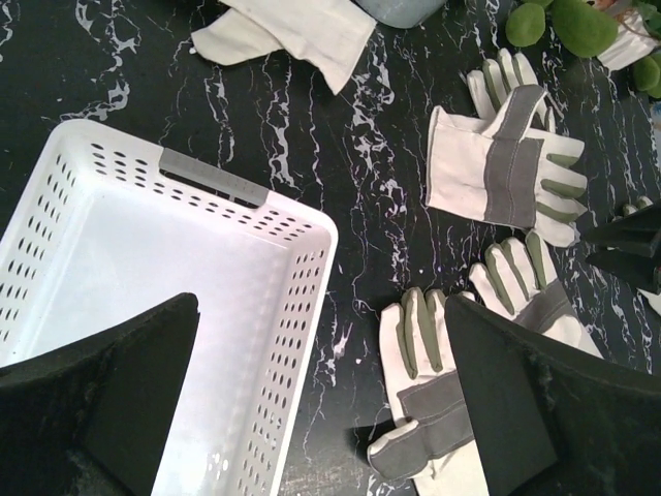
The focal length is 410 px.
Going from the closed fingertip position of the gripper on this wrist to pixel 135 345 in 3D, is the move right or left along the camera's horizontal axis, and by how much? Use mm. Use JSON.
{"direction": "left", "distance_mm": 46}

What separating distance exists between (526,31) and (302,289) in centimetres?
51.3

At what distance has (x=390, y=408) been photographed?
0.418 m

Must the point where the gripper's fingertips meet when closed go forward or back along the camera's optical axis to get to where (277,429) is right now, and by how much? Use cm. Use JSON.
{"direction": "forward", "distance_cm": 15.2}

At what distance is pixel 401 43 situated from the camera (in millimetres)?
498

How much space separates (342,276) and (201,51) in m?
0.259

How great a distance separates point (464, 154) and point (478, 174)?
3.2 centimetres

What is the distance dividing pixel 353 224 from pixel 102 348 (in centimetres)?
35.6

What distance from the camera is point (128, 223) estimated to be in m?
0.339

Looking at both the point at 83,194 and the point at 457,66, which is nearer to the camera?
the point at 83,194

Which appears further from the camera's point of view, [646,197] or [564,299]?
[646,197]

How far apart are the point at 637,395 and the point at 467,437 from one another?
1.416 ft

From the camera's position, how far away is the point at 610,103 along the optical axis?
2.209 ft

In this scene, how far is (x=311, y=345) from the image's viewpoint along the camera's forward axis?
305mm

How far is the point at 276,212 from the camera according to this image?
0.320 metres

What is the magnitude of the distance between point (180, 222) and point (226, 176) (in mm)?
85

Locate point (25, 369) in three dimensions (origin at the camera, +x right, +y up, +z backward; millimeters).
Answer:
(-58, -23, -78)

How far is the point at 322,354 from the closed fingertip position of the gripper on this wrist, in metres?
0.262

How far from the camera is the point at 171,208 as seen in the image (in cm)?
35.2

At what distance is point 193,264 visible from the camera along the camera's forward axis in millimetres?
356

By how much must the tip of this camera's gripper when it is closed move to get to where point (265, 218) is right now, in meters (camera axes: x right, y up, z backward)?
(-0.046, 0.046, -0.188)

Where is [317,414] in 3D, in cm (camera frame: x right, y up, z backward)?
(-0.5, -15.6, -38.7)

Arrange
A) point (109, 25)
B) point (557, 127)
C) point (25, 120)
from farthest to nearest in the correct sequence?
point (557, 127)
point (109, 25)
point (25, 120)

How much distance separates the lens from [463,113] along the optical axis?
1.721ft

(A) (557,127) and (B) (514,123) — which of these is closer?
(B) (514,123)

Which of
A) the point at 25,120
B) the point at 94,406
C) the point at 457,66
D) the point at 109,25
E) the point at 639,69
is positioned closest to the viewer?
the point at 94,406

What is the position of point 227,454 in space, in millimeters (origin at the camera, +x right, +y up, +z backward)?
(-82, -174, -346)
